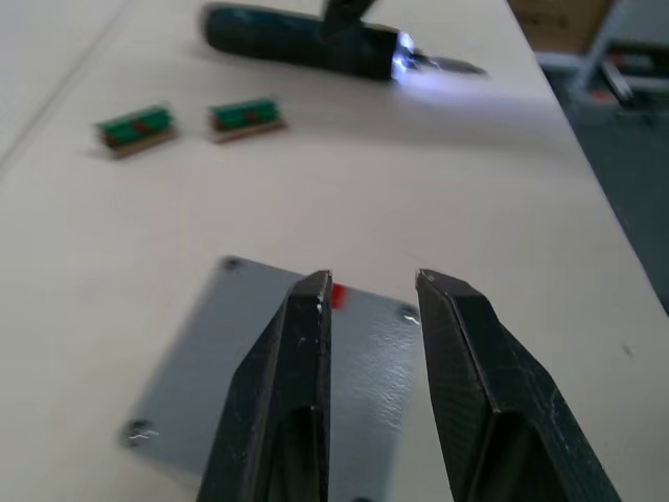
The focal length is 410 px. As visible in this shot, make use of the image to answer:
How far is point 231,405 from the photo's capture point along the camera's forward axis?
0.200ft

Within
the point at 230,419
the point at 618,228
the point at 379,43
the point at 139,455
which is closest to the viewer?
the point at 230,419

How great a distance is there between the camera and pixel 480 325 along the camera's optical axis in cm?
7.0

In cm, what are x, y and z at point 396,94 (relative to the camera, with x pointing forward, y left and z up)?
(35.9, -5.3, 13.6)

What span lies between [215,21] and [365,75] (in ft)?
0.469

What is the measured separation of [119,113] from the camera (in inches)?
12.74

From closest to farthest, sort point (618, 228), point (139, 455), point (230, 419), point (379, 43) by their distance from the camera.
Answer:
point (230, 419), point (139, 455), point (618, 228), point (379, 43)

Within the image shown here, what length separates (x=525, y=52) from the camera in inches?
16.85

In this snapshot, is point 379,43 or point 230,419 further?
point 379,43

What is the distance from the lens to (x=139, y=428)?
0.513 feet

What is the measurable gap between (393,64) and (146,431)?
1.094ft

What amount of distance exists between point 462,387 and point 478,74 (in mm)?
393

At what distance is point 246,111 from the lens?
305 mm

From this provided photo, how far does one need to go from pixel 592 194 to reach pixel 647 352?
0.414 feet

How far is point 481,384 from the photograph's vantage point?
0.061 metres

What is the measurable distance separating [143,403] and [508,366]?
15.0 cm

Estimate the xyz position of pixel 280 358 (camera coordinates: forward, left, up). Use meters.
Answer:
(0.064, 0.009, -0.017)

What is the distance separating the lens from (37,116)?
320 millimetres

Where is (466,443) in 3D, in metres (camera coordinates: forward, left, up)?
(0.065, -0.021, -0.031)

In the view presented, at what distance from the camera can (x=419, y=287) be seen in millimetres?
96

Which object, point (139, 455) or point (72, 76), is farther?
point (72, 76)

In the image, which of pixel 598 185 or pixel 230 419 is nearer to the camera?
pixel 230 419

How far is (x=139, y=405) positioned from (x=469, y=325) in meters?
0.146
